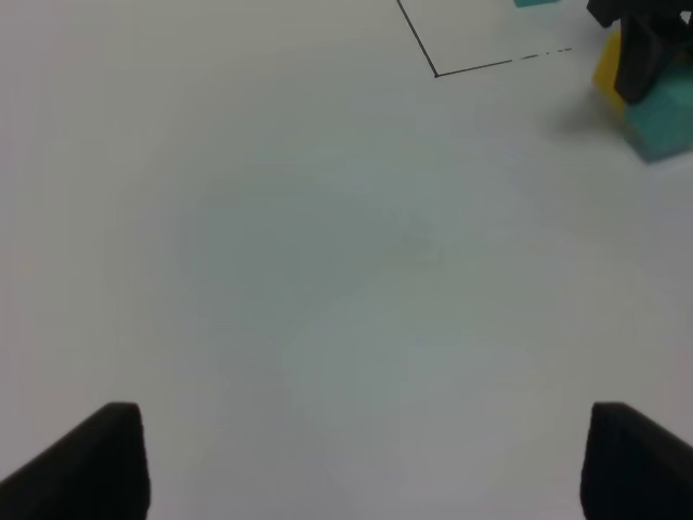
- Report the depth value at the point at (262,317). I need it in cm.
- Approximately 37.9 cm.
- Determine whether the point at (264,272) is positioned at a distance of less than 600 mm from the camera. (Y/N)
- Y.
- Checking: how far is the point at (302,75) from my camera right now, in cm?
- 53.2 cm or so.
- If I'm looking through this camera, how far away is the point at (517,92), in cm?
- Roughly 51.5 cm from the viewpoint.
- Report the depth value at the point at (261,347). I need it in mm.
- Depth: 367 mm.
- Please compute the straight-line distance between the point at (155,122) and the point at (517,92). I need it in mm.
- The distance is about 278 mm.
